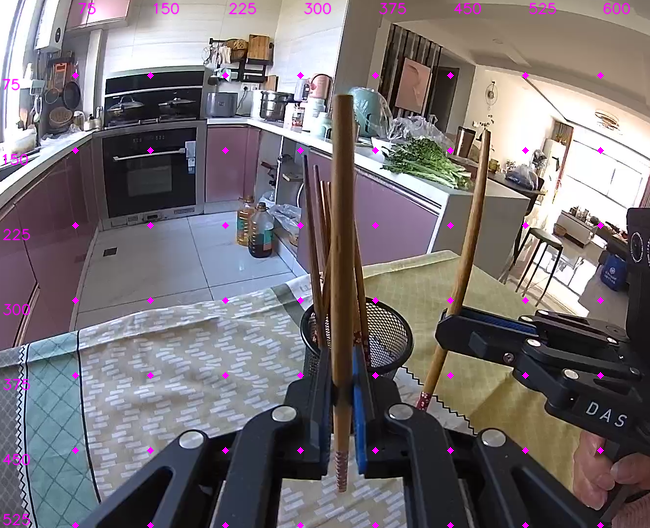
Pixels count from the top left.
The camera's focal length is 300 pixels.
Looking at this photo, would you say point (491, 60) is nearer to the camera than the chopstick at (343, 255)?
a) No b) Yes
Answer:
a
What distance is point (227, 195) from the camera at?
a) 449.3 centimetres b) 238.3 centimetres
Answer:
b
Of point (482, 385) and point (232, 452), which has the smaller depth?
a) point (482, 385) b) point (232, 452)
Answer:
b
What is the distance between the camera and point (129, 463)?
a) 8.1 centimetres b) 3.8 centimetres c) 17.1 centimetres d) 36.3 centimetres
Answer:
c
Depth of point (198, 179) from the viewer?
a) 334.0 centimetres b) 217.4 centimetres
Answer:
b
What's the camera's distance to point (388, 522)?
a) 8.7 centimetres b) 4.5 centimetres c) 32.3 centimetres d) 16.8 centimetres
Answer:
d
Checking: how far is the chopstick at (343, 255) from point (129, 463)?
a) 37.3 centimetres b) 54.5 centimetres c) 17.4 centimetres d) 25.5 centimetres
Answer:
d
